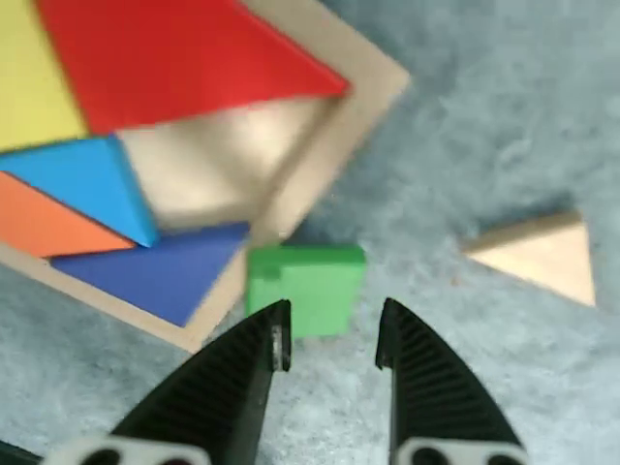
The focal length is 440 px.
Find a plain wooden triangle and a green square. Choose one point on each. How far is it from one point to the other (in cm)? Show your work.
Plain wooden triangle: at (539, 258), depth ≈ 12.8 cm
Green square: at (304, 286), depth ≈ 13.1 cm
Gap in the image plane ≈ 6.9 cm
Depth gap = 13.1 − 12.8 = 0.3 cm
Distance = √(gap in the image plane² + depth gap²) = √(6.9² + 0.3²) = 6.9 cm
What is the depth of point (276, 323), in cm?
11.0
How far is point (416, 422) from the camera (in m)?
0.083
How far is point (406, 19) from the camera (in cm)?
10.6
